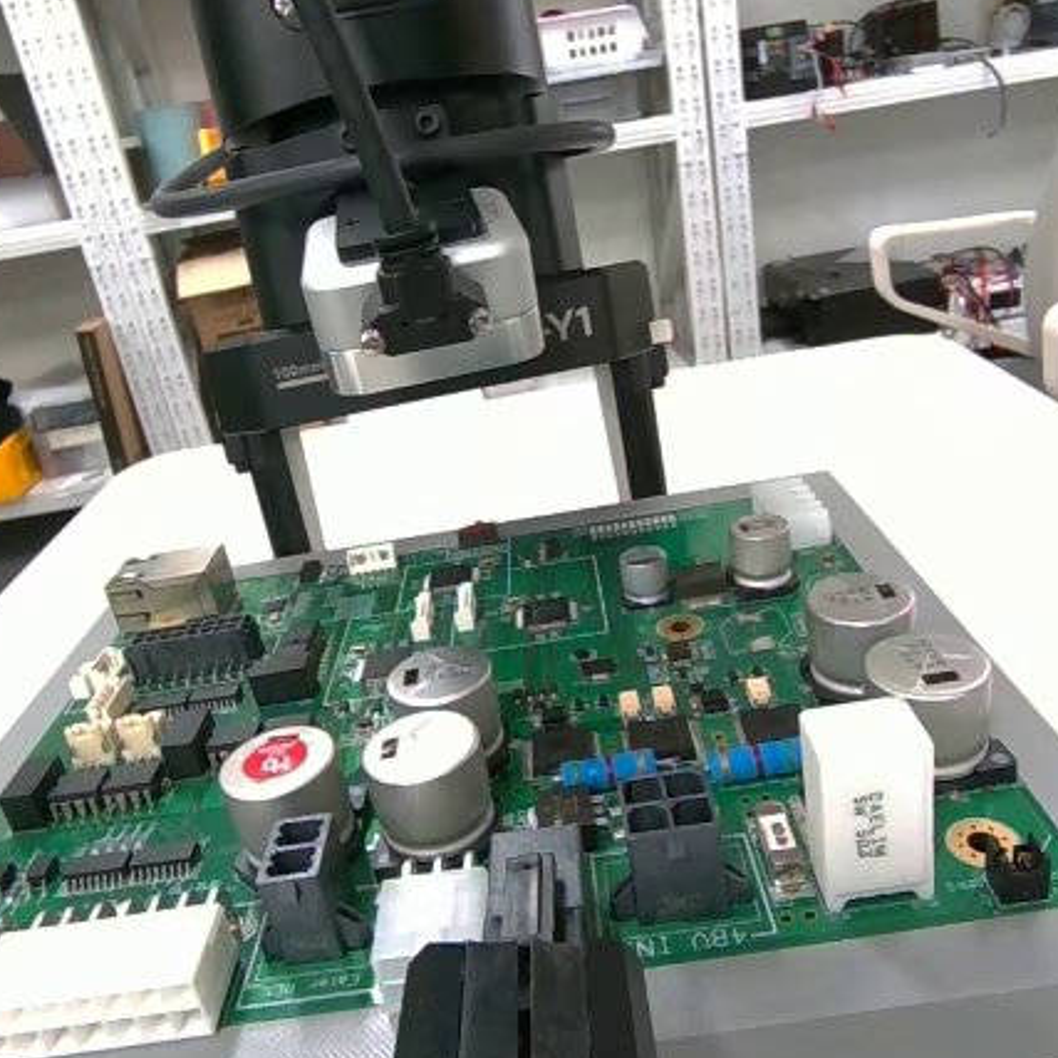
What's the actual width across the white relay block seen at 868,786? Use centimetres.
1.6 centimetres
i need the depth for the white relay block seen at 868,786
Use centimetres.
11.9 centimetres
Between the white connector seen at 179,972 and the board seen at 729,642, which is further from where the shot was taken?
The board
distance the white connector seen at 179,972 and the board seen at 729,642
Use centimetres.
11.1 centimetres
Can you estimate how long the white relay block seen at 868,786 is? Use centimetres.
2.5 centimetres
